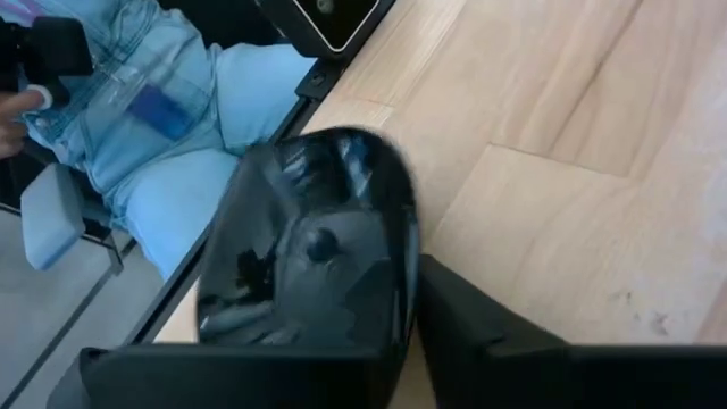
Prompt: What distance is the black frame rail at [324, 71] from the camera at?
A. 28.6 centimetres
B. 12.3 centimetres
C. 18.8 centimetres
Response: C

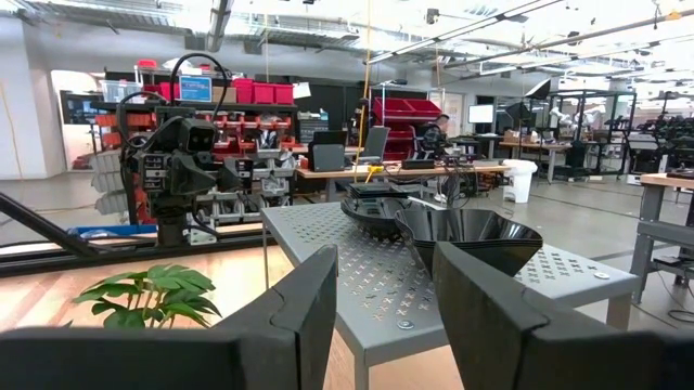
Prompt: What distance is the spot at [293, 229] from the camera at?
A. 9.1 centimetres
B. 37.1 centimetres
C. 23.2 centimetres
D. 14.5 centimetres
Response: B

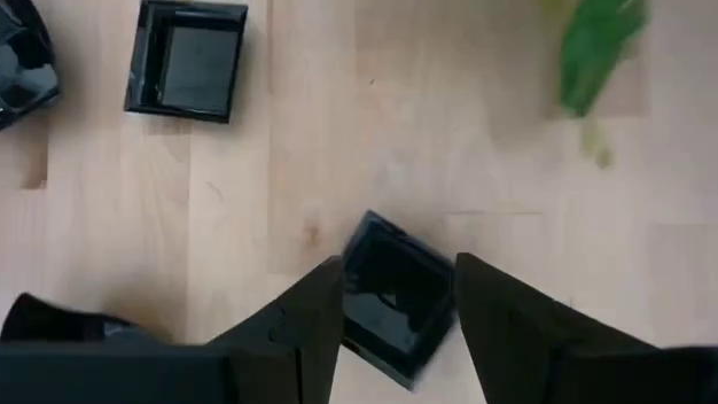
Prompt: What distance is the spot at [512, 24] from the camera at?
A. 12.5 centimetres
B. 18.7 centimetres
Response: B

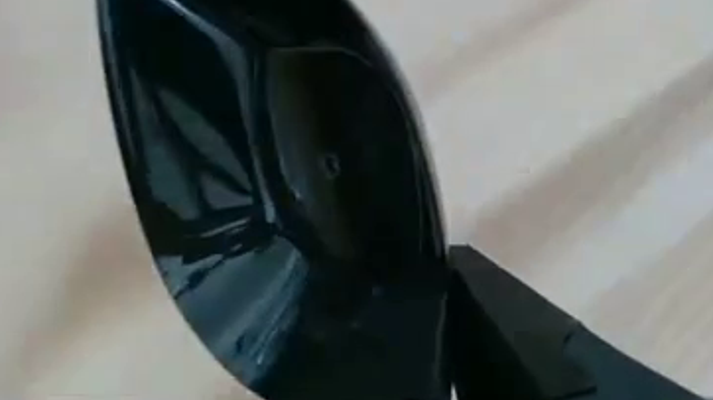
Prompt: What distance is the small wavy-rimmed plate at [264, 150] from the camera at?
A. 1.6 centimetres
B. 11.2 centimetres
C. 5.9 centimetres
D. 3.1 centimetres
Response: B

